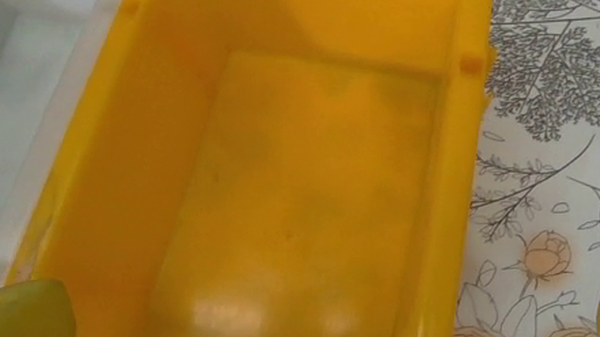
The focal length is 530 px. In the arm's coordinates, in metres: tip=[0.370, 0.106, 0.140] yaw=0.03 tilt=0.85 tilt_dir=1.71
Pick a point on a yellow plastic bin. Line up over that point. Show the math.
Yellow plastic bin: pixel (251, 218)
Where the gripper would land: (373, 315)
Gap right in the picture: about -0.049 m
Gap up in the picture: about 0.039 m
Picture right, in the arm's axes = (cos(yaw), sin(yaw)) = (cos(0.03), sin(0.03)) = (1.000, 0.030)
Picture up, in the arm's axes = (-sin(yaw), cos(yaw)) = (-0.030, 1.000)
Move = gap right * picture right + gap up * picture up = -0.049 * (1.000, 0.030) + 0.039 * (-0.030, 1.000) = (-0.050, 0.038) m
Target = tip + move = (0.370, 0.106) + (-0.050, 0.038) = (0.320, 0.144) m
Length of the move = sqrt((-0.050)^2 + 0.038^2) = 0.063 m
Lined up already (within 0.02 m)? 0.063 >= 0.02, so no
